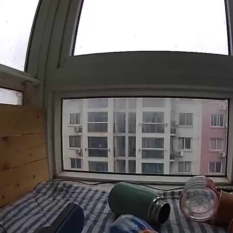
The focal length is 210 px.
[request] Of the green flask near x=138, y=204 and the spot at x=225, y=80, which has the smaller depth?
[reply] the green flask near x=138, y=204
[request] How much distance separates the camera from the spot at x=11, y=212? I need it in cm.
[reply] roughly 40.1 centimetres
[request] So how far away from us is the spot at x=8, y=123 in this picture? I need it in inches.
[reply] roughly 21.9 inches
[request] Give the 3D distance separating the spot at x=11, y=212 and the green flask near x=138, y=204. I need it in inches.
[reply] roughly 12.0 inches
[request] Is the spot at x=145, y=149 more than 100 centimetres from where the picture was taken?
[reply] no
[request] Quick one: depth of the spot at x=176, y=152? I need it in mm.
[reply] roughly 699 millimetres
